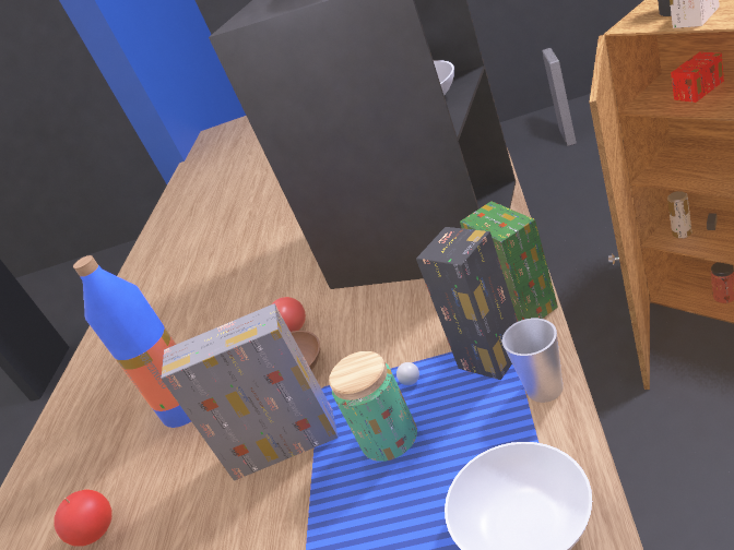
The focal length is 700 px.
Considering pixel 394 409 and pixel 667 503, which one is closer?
pixel 394 409

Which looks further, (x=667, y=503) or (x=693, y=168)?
(x=693, y=168)

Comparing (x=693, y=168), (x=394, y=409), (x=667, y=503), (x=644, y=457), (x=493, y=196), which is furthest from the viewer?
(x=693, y=168)

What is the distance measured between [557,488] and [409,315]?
1.436 feet

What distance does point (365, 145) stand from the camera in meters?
1.102

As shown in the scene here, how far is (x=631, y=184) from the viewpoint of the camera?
195.7 centimetres

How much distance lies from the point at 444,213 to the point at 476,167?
0.290 m

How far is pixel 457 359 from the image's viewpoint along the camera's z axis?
101.1 cm

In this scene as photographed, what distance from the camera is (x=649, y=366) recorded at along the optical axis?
6.468 feet

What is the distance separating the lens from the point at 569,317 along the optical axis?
2267 millimetres

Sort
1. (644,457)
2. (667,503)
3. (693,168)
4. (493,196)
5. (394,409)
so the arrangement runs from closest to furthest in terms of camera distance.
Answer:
(394,409)
(493,196)
(667,503)
(644,457)
(693,168)

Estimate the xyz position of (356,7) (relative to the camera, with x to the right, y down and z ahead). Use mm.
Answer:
(-14, -369, 967)

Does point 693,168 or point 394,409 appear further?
point 693,168

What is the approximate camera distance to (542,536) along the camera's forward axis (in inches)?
30.06

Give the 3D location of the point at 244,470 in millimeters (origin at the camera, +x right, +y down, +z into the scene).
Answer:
(-174, 278, 997)

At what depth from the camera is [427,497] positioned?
0.863 meters

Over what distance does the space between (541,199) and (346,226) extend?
6.063 ft

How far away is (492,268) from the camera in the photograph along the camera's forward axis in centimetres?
92.1

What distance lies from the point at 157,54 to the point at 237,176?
604 mm

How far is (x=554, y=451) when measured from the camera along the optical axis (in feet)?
2.620

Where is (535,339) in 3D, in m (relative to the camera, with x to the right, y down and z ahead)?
(0.223, 0.086, 0.924)

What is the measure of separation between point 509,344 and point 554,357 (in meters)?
0.061

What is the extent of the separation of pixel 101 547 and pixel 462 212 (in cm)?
73.0
